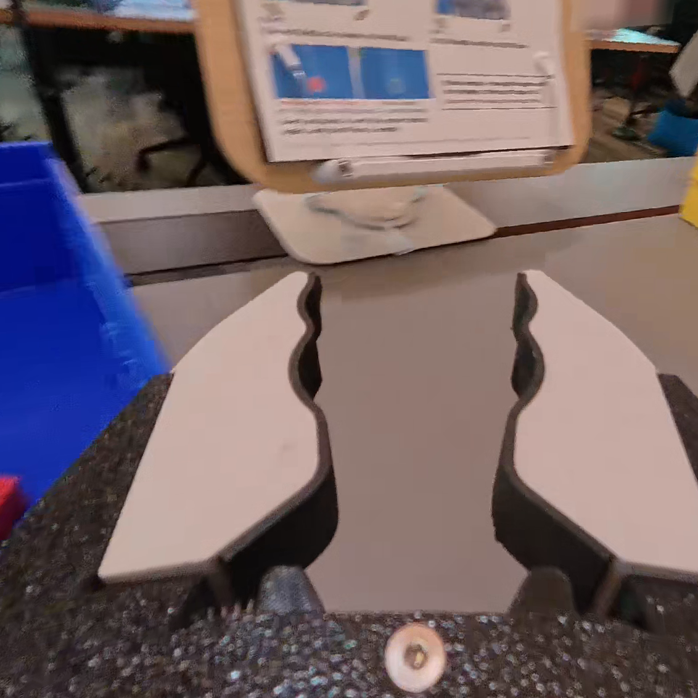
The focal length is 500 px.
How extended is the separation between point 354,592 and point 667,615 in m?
0.203

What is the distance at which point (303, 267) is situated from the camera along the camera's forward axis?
447mm

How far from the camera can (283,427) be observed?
0.082m

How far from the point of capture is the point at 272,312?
0.358 ft

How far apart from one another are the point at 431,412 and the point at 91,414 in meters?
0.198

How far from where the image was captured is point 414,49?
14.26 inches

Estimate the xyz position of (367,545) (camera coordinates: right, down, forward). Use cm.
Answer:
(1.2, 9.5, 25.3)

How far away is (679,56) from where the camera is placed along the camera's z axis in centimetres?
298.5

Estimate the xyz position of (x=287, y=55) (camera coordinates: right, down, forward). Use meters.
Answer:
(-0.040, -0.201, 0.333)

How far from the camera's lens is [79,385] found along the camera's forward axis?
1.073 ft

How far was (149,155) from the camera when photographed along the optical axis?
249.4 cm

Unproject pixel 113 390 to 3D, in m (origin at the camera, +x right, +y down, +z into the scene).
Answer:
(-0.137, 0.022, 0.325)

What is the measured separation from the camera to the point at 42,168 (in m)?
0.360

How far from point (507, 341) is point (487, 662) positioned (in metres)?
0.349

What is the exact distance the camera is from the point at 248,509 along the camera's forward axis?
0.071m
